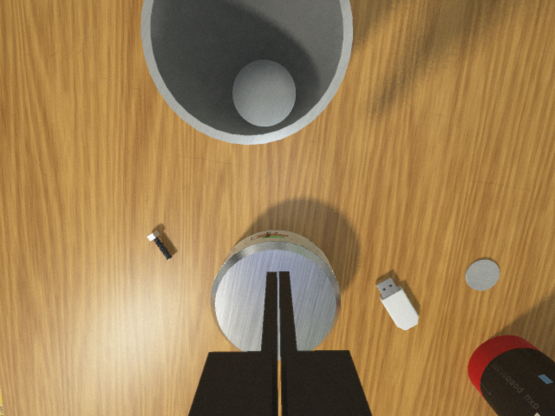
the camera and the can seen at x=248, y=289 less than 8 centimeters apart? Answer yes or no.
No

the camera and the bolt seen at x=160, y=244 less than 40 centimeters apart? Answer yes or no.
Yes

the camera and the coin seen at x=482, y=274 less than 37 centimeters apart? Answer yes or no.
Yes

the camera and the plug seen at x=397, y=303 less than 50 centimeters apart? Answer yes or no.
Yes

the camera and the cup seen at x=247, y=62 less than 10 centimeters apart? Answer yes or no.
No

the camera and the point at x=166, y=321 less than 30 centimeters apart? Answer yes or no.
Yes

